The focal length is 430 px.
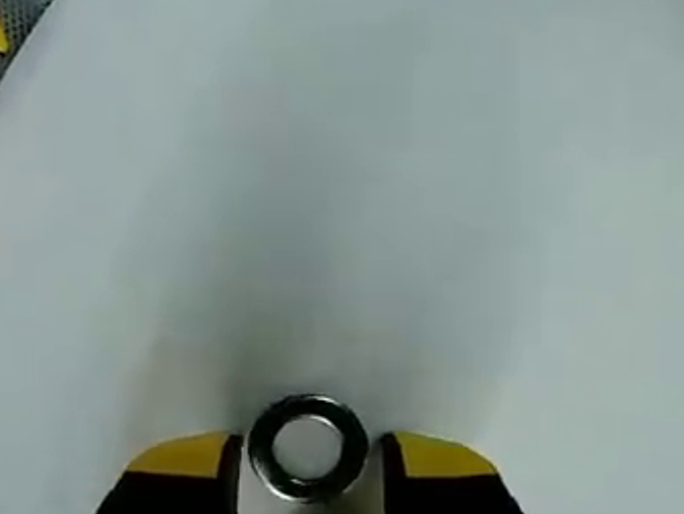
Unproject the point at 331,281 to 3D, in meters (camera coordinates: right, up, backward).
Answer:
(-0.003, -0.007, -0.131)

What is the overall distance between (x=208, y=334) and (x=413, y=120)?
0.098 meters

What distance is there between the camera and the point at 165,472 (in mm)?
77

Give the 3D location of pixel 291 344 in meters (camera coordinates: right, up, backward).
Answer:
(-0.015, -0.026, -0.128)

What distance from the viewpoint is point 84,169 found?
0.429 ft

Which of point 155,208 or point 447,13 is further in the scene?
point 447,13

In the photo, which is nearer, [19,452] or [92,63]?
[19,452]

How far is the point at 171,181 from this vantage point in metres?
0.132

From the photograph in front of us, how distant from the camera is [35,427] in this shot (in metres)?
0.115

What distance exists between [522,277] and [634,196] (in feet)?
0.224

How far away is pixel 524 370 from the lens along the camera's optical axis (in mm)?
132

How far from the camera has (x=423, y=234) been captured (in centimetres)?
13.6

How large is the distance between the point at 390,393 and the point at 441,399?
0.66 inches

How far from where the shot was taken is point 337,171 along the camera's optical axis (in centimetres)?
13.7

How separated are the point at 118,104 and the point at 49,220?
5.0 cm

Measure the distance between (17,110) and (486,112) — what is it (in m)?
0.187

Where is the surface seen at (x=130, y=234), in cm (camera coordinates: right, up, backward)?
(-6.9, 0.7, -12.9)

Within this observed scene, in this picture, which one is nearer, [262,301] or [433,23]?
[262,301]

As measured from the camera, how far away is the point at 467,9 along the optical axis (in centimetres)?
15.3

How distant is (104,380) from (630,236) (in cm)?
19.9

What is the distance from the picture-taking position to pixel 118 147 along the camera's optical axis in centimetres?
13.3
